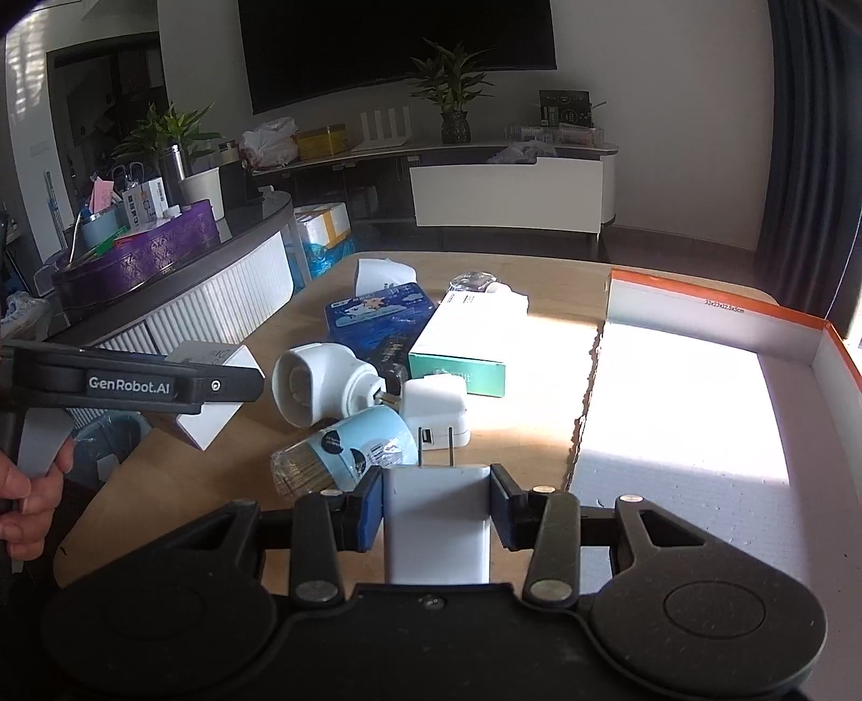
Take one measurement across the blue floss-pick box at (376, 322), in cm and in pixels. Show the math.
Real size ~ 8.8 cm
Endpoints: (329, 336), (435, 306)
Apparent size = sqrt((435 - 329)**2 + (336 - 306)**2) = 110 px
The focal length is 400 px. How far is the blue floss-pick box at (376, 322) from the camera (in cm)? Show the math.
Distance from the camera = focal length * real size / apparent size = 400 * 8.8 / 110 = 32.0 cm
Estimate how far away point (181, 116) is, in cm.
64.4
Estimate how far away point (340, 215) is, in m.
1.343
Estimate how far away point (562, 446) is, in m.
0.233
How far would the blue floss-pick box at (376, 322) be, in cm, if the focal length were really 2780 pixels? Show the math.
Distance from the camera = focal length * real size / apparent size = 2780 * 8.8 / 110 = 222.4 cm
